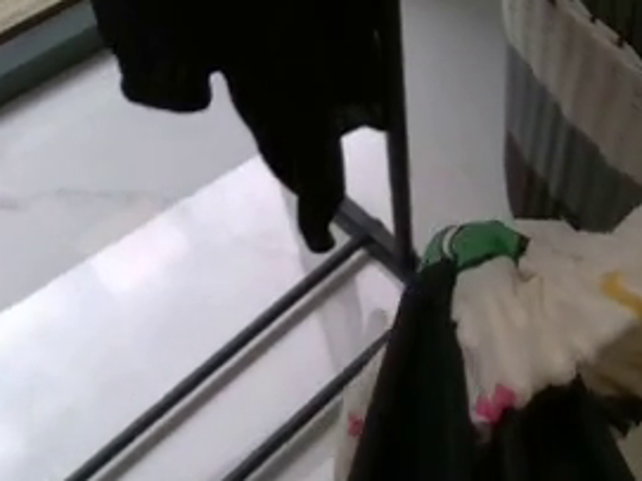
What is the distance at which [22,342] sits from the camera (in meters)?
1.058

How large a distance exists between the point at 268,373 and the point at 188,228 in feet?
0.864

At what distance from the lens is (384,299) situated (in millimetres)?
1034

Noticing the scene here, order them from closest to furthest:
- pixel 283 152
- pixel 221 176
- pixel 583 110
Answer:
pixel 283 152 → pixel 583 110 → pixel 221 176

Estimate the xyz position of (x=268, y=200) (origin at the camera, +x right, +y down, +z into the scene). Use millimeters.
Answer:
(-72, -57, 1144)

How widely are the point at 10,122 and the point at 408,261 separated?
0.685m

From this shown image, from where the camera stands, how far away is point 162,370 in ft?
3.318

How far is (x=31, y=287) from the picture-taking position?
1105 millimetres

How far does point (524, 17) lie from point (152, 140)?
64.3 centimetres

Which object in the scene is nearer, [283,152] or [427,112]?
[283,152]

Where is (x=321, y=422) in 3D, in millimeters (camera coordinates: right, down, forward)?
(2, 226, 947)

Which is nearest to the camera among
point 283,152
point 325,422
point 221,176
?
point 283,152

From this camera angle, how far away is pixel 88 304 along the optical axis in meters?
1.080

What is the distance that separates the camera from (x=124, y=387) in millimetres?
1005

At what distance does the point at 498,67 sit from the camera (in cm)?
126.1

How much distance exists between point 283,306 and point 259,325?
4.0 centimetres

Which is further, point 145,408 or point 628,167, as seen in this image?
point 145,408

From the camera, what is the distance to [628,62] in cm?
65.8

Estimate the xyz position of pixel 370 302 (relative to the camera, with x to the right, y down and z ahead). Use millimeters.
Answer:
(69, 83, 1033)

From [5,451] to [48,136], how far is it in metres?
0.508

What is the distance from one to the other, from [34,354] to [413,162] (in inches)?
23.43

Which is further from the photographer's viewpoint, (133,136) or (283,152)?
(133,136)

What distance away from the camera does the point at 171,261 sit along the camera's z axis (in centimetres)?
110.4
